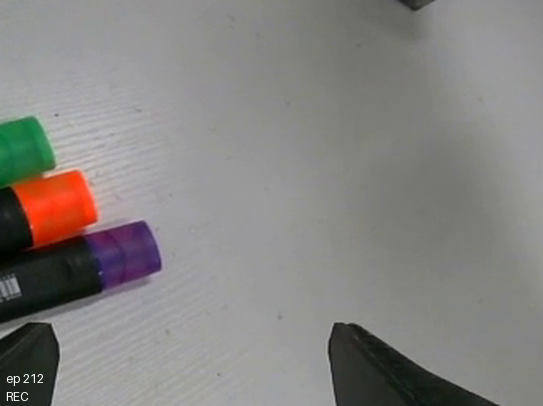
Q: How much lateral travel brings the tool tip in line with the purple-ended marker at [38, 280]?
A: 6.8 cm to the left
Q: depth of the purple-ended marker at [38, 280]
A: ~25.6 cm
